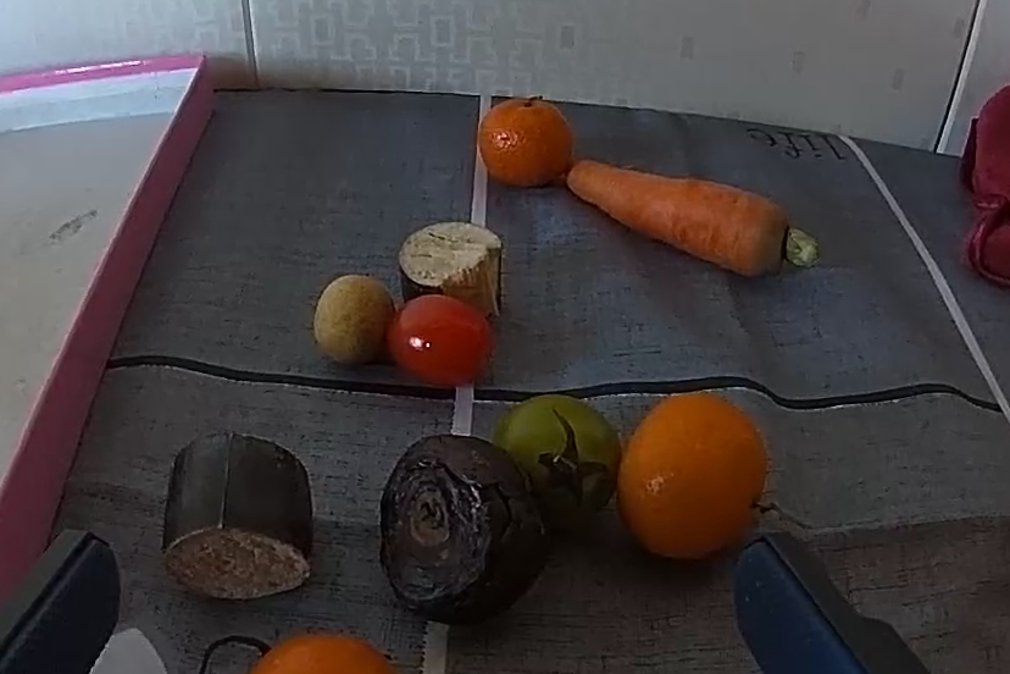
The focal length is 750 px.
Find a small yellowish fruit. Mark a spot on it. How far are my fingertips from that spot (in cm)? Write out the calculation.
Where the fingertips would meet: pixel (432, 520), depth ~ 12.9 cm
Small yellowish fruit: pixel (353, 316), depth ~ 21.8 cm
Forward = object depth - fingertip depth = 21.8 - 12.9 = 8.9 cm
Right of the fingertips ~ -2.2 cm
Down from the fingertips ~ -3.5 cm
Distance = sqrt(forward**2 + right**2 + down**2) = sqrt(8.9**2 + (-2.2)**2 + (-3.5)**2) = 9.8 cm
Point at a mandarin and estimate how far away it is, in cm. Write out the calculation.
Location: (526, 139)
Opposite edges: (477, 142), (572, 142)
Size in pixels = 572 - 477 = 95 px
True size ~ 3.9 cm
Depth = focal length * true size / size in pixels = 750 * 3.9 / 95 = 30.8 cm
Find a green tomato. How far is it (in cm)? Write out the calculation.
Location: (555, 447)
Opposite edges: (530, 398), (604, 507)
Size in pixels = sqrt((604 - 530)**2 + (507 - 398)**2) = 132 px
True size ~ 3.2 cm
Depth = focal length * true size / size in pixels = 750 * 3.2 / 132 = 18.2 cm
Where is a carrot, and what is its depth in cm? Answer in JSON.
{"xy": [680, 215], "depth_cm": 26.2}
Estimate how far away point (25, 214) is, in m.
0.301
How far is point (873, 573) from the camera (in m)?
0.164
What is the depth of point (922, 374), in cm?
21.8
